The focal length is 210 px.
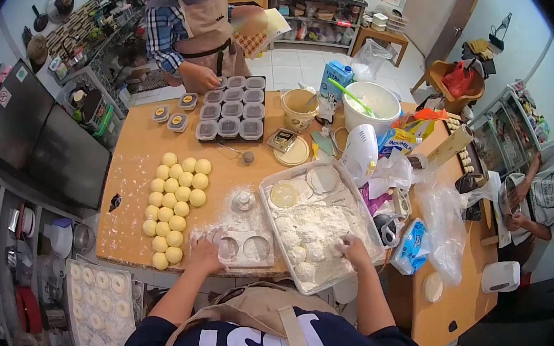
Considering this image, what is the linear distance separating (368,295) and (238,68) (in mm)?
1118

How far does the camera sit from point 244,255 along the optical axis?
0.577 metres

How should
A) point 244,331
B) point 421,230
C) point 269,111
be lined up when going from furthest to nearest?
point 269,111 > point 421,230 > point 244,331

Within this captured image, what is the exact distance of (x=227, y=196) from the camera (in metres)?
0.654

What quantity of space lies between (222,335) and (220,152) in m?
0.598

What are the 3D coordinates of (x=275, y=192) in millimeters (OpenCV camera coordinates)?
(-5, 61, 635)

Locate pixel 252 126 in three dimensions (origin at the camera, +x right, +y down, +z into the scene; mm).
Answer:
(-86, -167, 723)

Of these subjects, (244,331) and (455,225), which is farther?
(455,225)

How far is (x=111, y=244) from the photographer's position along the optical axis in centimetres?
54.7

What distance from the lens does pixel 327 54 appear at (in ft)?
6.919

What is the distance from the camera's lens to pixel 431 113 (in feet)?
1.874

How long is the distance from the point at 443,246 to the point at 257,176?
0.713 metres

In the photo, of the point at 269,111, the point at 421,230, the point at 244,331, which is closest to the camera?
the point at 244,331

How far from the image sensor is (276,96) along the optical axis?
32.14 inches

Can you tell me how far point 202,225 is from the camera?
61.0cm

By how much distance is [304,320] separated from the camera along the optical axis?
0.734ft

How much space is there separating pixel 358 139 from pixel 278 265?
0.434m

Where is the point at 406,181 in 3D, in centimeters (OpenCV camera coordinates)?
(42.2, 2.3, 58.6)

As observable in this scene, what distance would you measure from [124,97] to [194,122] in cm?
151.5

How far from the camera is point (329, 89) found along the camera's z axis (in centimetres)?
76.5

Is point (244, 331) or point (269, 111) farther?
point (269, 111)

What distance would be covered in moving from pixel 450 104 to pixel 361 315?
219.7 cm

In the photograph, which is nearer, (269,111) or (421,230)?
(421,230)
